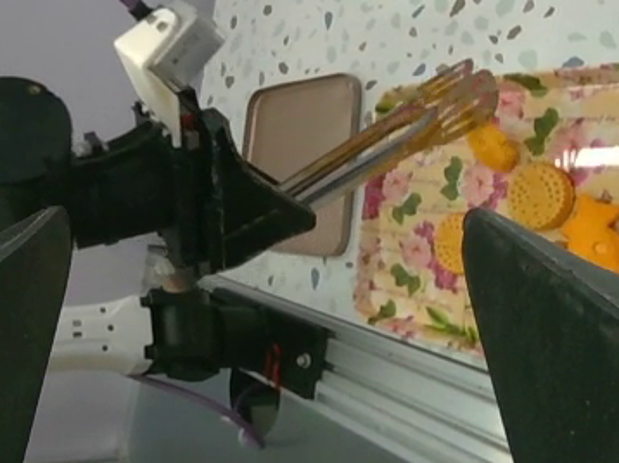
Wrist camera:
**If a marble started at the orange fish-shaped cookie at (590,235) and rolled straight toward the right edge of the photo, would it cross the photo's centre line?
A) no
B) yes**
A)

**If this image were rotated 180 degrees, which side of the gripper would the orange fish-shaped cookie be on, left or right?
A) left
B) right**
A)

